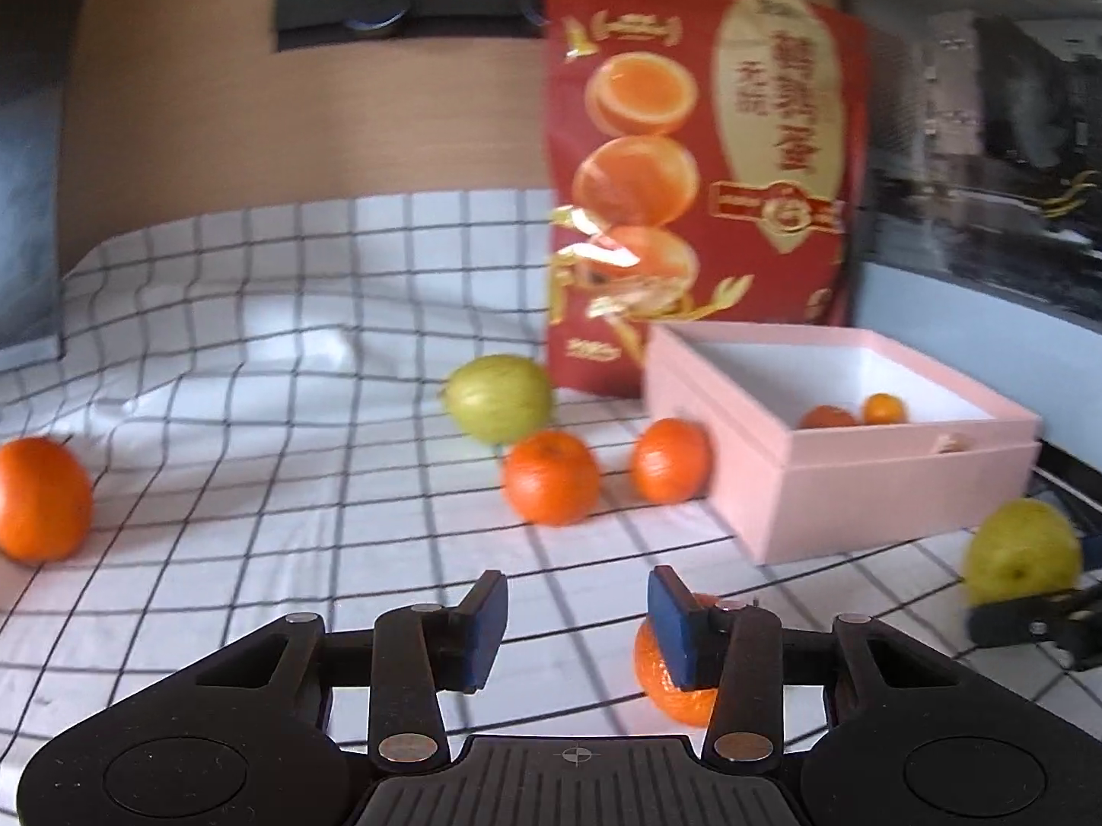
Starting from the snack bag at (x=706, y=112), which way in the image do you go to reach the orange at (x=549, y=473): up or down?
down
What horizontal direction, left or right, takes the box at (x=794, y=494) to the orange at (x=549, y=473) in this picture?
left
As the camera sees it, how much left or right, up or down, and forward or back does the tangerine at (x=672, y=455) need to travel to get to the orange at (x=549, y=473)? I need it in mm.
60 left, 8 down and 20 back
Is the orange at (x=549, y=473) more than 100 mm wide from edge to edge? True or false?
false
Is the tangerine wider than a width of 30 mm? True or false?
true
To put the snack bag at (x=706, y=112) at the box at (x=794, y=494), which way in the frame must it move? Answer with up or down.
down
